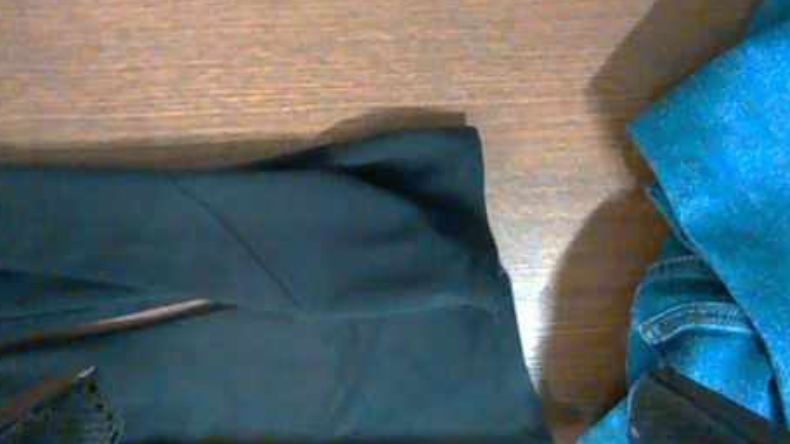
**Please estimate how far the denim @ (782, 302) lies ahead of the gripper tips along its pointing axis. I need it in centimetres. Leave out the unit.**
14.2

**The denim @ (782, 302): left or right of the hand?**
right

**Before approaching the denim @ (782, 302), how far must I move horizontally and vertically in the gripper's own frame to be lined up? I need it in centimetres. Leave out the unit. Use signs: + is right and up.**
18.9, -8.2

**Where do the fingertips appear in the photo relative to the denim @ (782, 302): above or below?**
below

